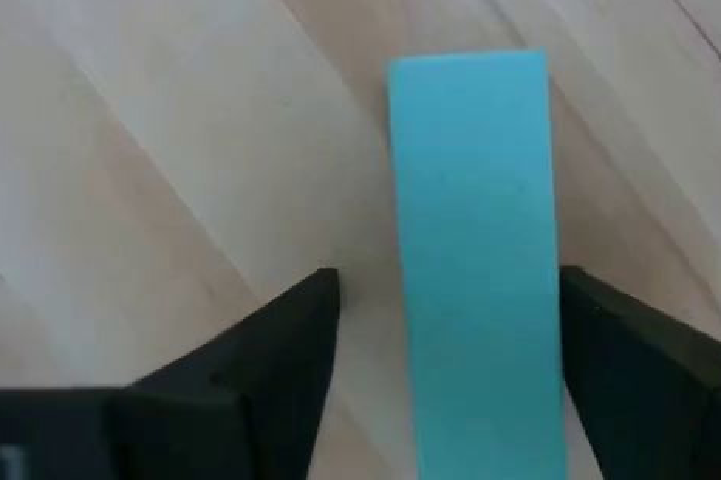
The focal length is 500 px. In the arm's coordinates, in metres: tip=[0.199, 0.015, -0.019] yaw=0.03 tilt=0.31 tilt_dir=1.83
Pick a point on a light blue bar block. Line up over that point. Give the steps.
Light blue bar block: pixel (472, 233)
Where the gripper would land: (447, 291)
Offset right in the image: about 0.003 m
Offset up in the image: about 0.016 m
Image right, in the arm's axes = (cos(yaw), sin(yaw)) = (cos(0.03), sin(0.03)) = (1.000, 0.030)
Image up, in the arm's axes = (-sin(yaw), cos(yaw)) = (-0.030, 1.000)
Move = offset right * image right + offset up * image up = 0.003 * (1.000, 0.030) + 0.016 * (-0.030, 1.000) = (0.003, 0.016) m
Target = tip + move = (0.199, 0.015) + (0.003, 0.016) = (0.202, 0.031) m
Distance to move = sqrt(0.003^2 + 0.016^2) = 0.016 m
Lined up already (within 0.02 m)? 0.016 < 0.02, so yes
